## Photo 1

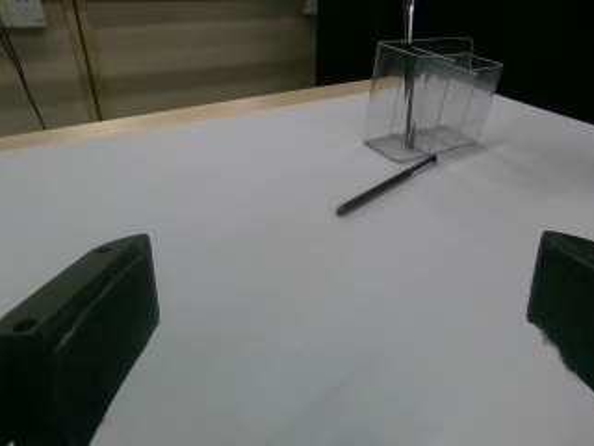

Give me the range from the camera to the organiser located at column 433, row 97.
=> 0.365 m
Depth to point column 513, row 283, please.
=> 0.259 m
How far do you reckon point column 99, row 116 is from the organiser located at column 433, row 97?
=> 1.375 m
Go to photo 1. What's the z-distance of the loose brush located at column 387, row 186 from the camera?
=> 0.344 m
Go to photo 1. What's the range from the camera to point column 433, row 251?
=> 0.281 m
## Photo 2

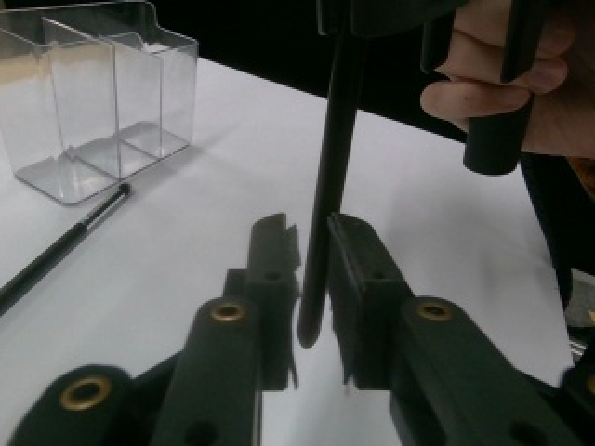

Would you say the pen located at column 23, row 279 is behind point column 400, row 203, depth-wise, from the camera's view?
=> no
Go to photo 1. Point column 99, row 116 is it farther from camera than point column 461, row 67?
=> yes
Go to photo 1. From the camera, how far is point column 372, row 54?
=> 1.243 m
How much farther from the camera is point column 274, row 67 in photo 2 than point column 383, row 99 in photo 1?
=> 0.402 m
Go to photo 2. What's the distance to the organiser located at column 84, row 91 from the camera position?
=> 0.217 m
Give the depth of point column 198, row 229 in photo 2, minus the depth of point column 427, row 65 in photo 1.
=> -0.084 m
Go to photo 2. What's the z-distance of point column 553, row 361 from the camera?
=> 0.240 m
